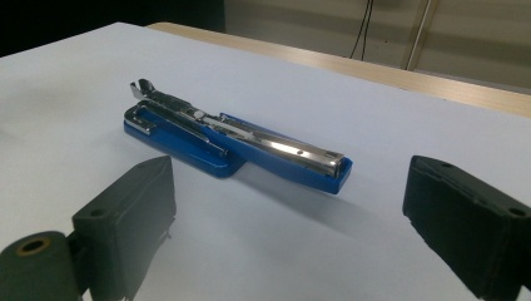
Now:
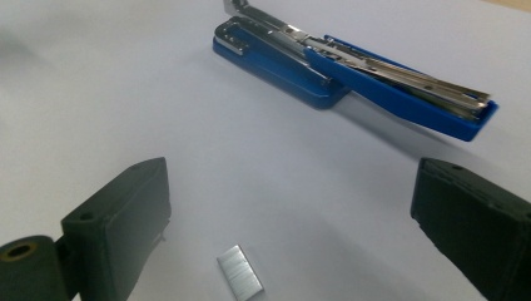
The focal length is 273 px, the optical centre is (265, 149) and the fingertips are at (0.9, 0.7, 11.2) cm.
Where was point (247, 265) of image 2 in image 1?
out of view
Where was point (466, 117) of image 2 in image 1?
[330, 173]
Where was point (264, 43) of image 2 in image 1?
[169, 122]
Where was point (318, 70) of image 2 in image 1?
[216, 144]
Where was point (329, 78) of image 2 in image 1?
[226, 150]
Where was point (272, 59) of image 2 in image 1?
[177, 136]
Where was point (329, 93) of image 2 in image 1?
[228, 163]
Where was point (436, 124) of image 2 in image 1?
[311, 182]
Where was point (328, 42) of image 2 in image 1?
[223, 118]
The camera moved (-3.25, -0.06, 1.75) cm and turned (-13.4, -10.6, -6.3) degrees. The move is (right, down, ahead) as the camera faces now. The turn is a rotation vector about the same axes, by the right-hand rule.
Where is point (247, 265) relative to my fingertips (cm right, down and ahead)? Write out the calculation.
Same point in image 1: out of view, so can't triangulate
Depth ≈ 13.4 cm
Right of the camera = (x − centre x) × depth / focal length = (247 − 265) × 13.4 / 273 = -0.9 cm
Down from the camera = (y − centre y) × depth / focal length = (265 − 149) × 13.4 / 273 = 5.7 cm
From the fingertips = (right, down, depth) − fingertips = (-0.9, 5.7, 13.4) − (0.9, 0.7, 11.2) = (-1.8, 5.0, 2.2) cm
Between the fingers? no
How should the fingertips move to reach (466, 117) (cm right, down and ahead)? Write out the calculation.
Same point in image 1: (330, 173)
Lens distortion: small
With the camera's turn undone = (330, 173) rotated by (13.4, 10.6, 6.3) degrees = (387, 119)
Disparity in x = 387 − 466 = -79 px
Pixels from centre = 387 − 265 = 122 px
Depth = (focal length × move right − pixels from centre × move ahead) / disparity = (273 × (-3.25) − 122 × 1.75) / (-79) = (-887.25 − 213.5) / (-79) = -1100.75 / (-79) = 13.9 cm
Right of the camera ≈ 10.4 cm
Down from the camera ≈ -1.7 cm
From the fingertips = (right, down, depth) − fingertips = (10.4, -1.7, 13.9) − (0.9, 0.7, 11.2) = (9.5, -2.4, 2.7) cm
Between the fingers? no
